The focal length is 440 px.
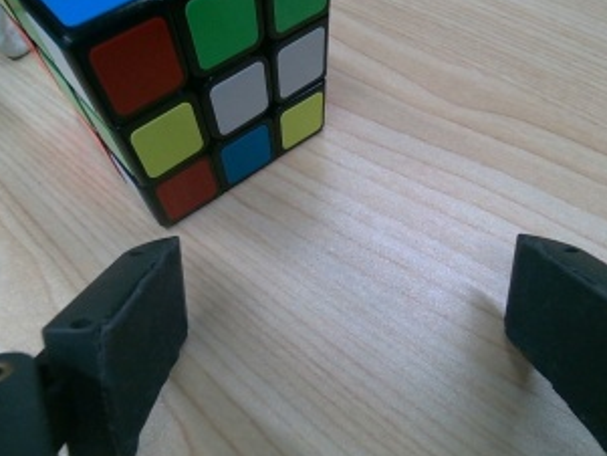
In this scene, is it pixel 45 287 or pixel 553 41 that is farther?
pixel 553 41

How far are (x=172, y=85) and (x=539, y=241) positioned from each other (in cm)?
7.7

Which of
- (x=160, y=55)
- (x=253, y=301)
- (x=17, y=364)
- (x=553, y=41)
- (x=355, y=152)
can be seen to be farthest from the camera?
(x=553, y=41)

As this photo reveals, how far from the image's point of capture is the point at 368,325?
0.337 ft

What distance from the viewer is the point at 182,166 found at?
10.2cm

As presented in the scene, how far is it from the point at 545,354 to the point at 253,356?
0.060m

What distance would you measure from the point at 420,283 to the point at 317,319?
2.7 cm

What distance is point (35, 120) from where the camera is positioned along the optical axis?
0.447 ft

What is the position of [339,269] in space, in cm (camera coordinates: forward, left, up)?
(11.0, -0.9, -1.0)

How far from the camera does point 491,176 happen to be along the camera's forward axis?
0.405 feet

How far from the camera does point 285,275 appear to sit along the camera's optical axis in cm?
10.9

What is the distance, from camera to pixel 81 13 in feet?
0.220

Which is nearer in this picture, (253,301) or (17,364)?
(17,364)

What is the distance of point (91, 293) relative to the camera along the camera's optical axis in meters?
0.067

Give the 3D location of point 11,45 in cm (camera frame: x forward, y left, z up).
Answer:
(14.6, 9.7, 6.1)

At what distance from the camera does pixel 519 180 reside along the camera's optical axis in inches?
4.84

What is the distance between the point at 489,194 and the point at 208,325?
8.2 cm

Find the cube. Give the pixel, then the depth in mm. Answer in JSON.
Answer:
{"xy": [194, 79], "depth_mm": 89}
